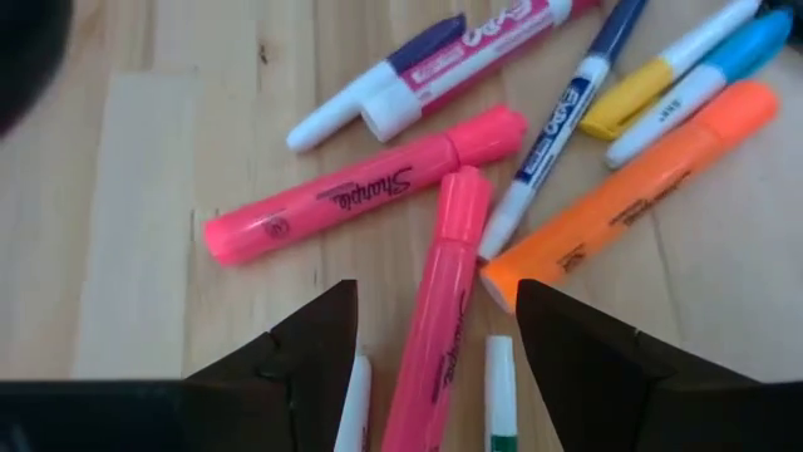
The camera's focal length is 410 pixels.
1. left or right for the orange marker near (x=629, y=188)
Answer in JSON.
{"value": "right"}
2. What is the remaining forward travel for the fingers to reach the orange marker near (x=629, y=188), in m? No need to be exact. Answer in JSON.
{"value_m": 0.04}
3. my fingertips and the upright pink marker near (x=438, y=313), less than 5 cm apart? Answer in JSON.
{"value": true}
